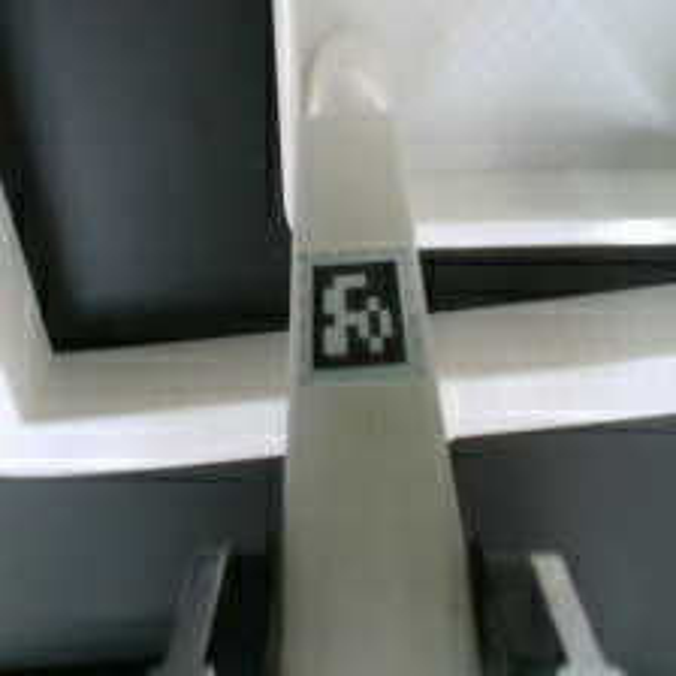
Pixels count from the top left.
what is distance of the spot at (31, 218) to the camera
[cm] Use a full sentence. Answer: The spot at (31, 218) has a depth from the camera of 21.8 cm.
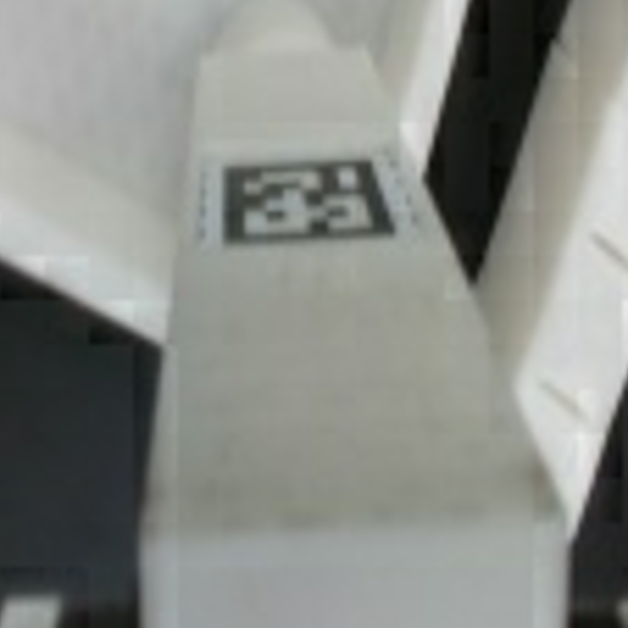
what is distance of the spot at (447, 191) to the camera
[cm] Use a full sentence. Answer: The spot at (447, 191) has a depth from the camera of 20.3 cm.
